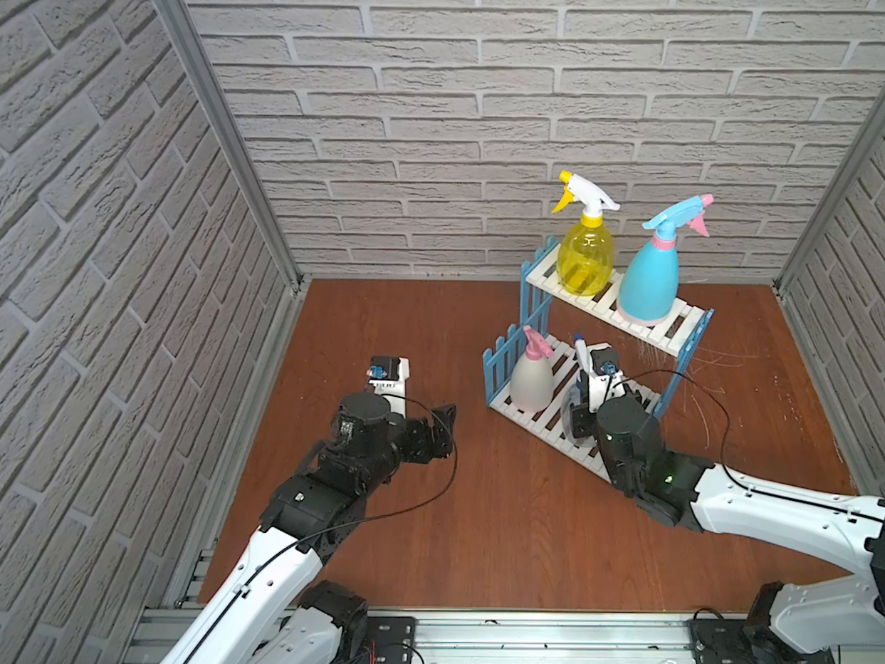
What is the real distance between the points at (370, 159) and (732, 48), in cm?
68.3
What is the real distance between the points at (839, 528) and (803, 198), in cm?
83.1
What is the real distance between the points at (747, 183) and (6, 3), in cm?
114.9
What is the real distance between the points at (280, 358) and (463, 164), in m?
0.563
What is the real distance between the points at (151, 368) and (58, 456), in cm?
18.2
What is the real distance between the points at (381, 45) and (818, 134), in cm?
81.6
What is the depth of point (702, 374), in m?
1.069
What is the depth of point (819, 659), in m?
0.745
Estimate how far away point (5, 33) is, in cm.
54.5
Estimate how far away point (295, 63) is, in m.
0.878
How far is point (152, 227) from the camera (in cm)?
78.0
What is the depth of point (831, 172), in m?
1.040
